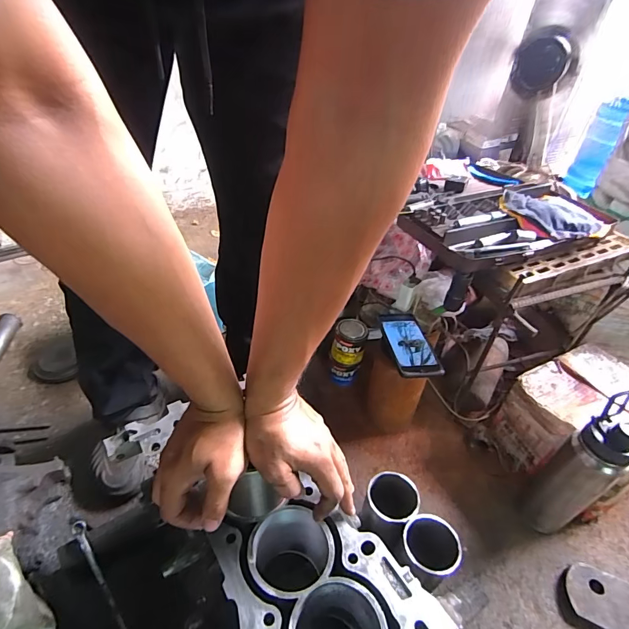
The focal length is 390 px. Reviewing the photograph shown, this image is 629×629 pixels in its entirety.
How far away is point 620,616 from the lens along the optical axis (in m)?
0.569

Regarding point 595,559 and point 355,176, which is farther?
point 595,559

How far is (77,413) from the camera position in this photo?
31.45 inches

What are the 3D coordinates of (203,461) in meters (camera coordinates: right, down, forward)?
(-0.094, 0.124, 0.319)

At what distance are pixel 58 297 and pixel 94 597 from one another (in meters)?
0.805

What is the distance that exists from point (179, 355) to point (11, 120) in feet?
0.553

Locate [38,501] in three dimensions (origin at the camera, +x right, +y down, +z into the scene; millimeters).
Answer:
(-471, 320, 629)

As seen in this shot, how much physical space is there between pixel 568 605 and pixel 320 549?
1.457 ft

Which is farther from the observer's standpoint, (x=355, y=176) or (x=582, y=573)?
(x=582, y=573)

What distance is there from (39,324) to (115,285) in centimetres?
97.2

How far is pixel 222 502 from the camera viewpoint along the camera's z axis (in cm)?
32.5

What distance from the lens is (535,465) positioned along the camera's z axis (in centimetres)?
72.6

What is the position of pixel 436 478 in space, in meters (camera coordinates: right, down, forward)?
(0.231, 0.315, 0.744)

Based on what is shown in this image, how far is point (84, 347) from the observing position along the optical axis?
611 millimetres

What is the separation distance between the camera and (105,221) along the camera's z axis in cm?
22.5

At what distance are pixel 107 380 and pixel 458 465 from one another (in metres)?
0.665

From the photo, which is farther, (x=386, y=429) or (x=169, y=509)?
(x=386, y=429)

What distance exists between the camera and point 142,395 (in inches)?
27.46

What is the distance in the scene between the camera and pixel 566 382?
2.417 ft

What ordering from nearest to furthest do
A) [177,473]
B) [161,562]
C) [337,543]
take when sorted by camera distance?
[177,473] → [337,543] → [161,562]

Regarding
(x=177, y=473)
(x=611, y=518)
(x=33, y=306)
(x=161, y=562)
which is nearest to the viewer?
(x=177, y=473)

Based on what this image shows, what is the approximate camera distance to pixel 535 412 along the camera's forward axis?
2.314 ft

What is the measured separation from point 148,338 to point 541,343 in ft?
3.666
